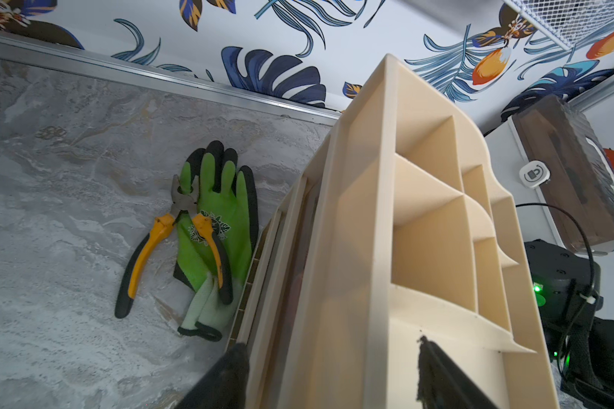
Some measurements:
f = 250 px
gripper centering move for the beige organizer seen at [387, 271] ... 1.8 cm to the right / 3.2 cm up
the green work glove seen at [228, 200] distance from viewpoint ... 33.9 cm
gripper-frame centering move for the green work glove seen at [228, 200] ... 14.2 cm to the left / 5.0 cm down
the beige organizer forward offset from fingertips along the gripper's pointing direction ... 0.8 cm
